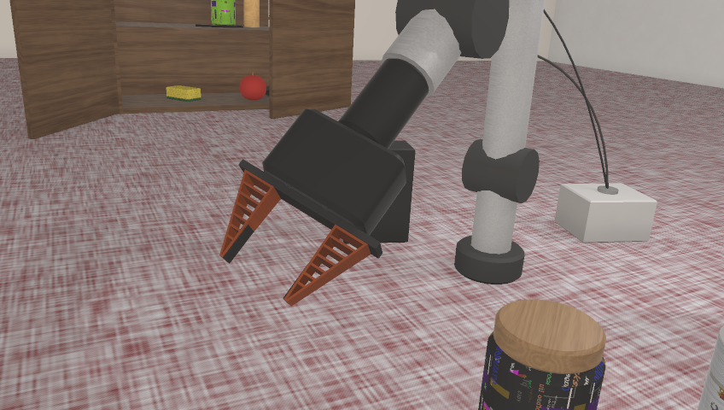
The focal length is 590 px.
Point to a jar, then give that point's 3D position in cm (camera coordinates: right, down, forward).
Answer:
[543,359], at (10.1, 8.6, 33.1)

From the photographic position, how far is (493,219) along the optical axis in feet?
2.37

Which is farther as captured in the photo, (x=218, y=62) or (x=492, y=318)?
(x=218, y=62)

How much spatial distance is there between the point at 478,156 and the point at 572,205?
0.27 meters

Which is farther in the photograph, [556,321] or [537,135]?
[537,135]

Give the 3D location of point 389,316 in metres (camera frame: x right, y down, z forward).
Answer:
(0.030, 0.121, 0.645)

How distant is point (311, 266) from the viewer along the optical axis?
1.373ft

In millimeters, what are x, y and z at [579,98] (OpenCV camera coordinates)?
(865, -423, 2359)

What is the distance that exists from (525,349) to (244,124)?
1328 millimetres

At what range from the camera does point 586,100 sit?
88.2cm

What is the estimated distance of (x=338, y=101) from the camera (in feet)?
6.04

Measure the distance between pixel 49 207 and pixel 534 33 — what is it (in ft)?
2.44

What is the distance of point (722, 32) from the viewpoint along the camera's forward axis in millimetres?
2964

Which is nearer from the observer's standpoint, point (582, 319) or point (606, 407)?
point (582, 319)

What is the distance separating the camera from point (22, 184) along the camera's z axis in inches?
39.67

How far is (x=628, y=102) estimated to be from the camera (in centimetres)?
233.8

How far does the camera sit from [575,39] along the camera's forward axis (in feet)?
12.49

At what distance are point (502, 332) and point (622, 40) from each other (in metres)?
3.62
